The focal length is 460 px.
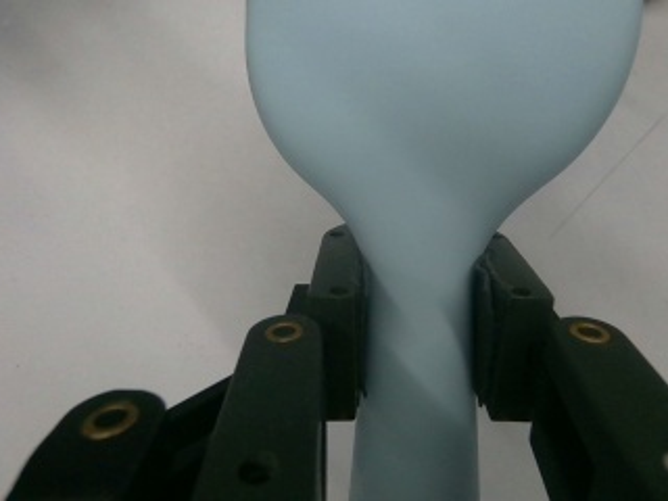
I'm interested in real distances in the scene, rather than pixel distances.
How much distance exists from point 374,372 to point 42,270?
174 millimetres

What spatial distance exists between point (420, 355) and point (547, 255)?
0.367 ft

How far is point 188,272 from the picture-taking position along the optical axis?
0.190m

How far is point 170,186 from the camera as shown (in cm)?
20.7

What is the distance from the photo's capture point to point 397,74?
0.226 feet

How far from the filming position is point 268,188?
0.654 ft

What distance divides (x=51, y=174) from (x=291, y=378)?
207 mm

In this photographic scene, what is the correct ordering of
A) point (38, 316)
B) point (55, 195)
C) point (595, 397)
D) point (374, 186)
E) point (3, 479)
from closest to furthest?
point (595, 397) < point (374, 186) < point (3, 479) < point (38, 316) < point (55, 195)

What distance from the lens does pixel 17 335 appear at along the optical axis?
19.1 centimetres

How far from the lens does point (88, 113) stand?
230 millimetres

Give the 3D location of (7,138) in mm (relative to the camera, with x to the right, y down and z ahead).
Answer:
(-156, -54, 231)

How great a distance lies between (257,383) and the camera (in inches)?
2.37

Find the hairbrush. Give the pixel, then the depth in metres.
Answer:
(424, 136), 0.072 metres

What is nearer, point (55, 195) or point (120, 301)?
point (120, 301)

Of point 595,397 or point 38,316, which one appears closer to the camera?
point 595,397

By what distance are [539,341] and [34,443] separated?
0.602ft

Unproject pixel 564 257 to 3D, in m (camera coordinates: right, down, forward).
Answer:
(0.089, 0.003, 0.167)

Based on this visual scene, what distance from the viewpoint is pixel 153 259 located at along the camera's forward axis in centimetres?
19.5
